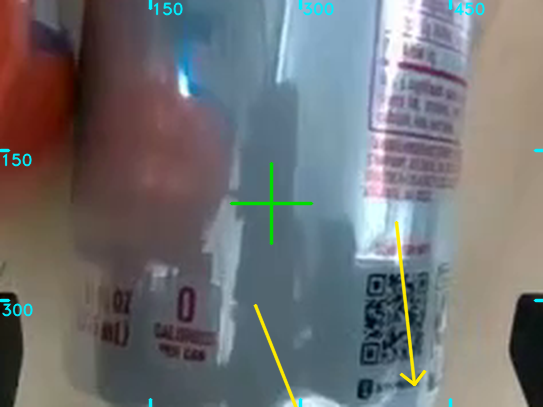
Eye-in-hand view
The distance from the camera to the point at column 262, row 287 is 10 cm.
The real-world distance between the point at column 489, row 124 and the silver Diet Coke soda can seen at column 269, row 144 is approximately 9 cm.
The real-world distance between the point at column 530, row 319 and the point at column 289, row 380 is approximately 3 cm.
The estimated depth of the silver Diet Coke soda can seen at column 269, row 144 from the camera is 10 cm.
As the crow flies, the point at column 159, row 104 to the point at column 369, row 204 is 3 cm.
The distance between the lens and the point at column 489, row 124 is 17 cm.
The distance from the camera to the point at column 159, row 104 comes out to 10 cm.
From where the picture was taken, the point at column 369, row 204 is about 10 cm away.
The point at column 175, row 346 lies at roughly 10 cm from the camera.
